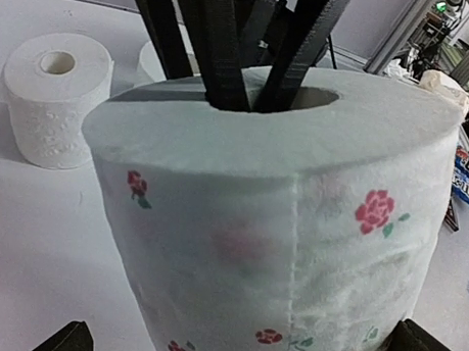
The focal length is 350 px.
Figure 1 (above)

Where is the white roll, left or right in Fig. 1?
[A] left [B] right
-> A
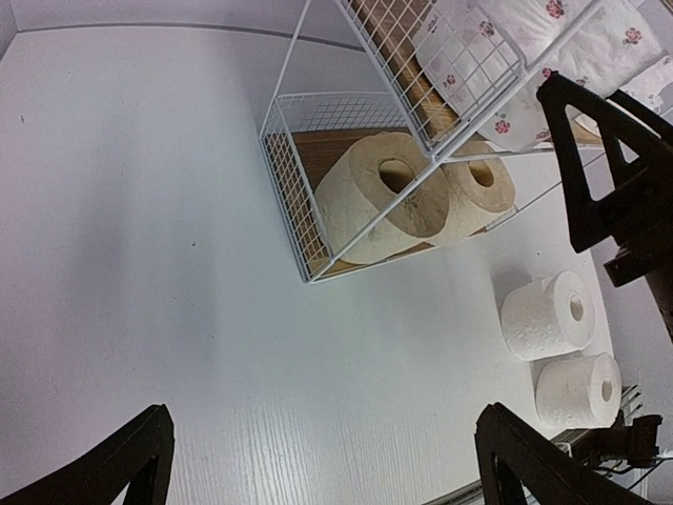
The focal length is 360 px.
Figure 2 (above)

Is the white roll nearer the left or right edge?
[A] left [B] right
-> B
